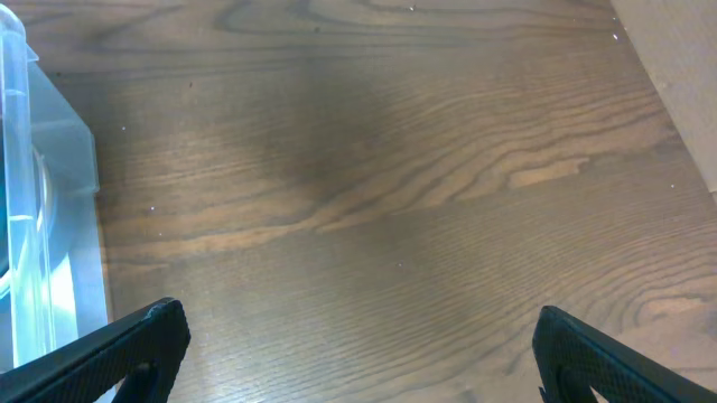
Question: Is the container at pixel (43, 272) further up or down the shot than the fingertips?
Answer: up

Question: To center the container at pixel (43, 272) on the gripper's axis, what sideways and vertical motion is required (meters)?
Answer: 0.174 left / 0.049 down

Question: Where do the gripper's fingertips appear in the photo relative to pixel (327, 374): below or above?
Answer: above

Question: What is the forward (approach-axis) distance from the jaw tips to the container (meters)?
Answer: 0.092

